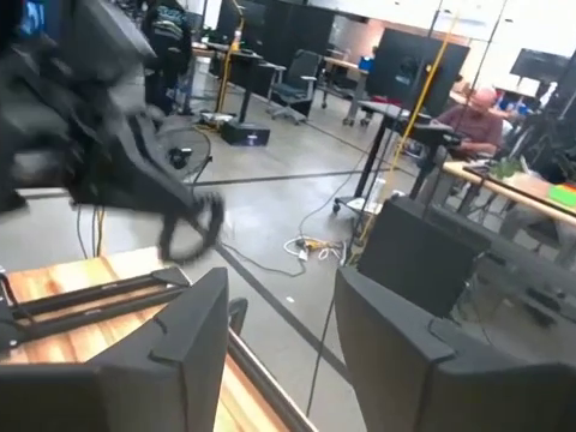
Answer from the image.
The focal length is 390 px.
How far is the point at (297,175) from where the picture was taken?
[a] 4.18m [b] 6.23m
[a] 4.18m
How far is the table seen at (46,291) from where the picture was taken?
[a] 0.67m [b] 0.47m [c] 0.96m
[a] 0.67m
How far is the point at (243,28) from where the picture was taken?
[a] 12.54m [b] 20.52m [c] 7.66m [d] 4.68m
[d] 4.68m
